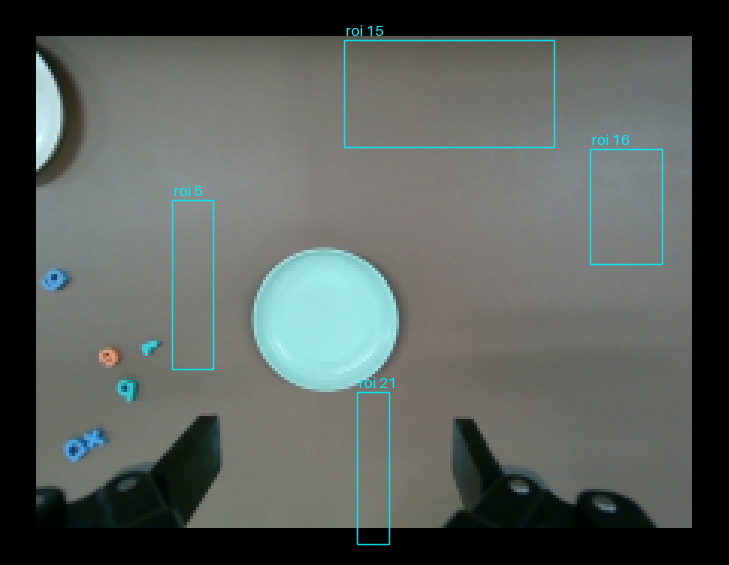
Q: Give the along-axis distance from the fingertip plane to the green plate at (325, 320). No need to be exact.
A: 39 cm
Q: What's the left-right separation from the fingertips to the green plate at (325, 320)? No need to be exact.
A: 4 cm to the left
